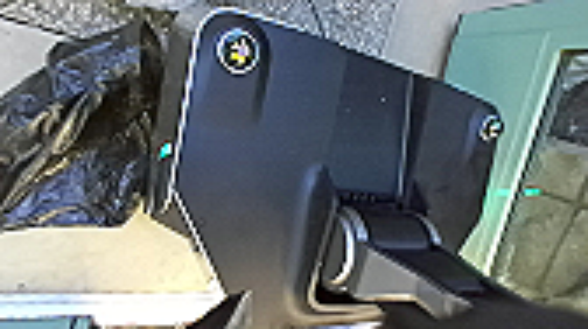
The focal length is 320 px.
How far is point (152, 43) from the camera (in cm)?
55.0
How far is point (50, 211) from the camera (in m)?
0.524
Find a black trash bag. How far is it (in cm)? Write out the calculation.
Location: (78, 113)
Endpoints: (80, 43), (80, 222)
Size in the image = 222 − 43 = 179 px
Real size ≈ 30.1 cm
Distance from the camera = focal length × real size / size in the image = 320 × 30.1 / 179 = 53.8 cm
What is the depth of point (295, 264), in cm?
47.7
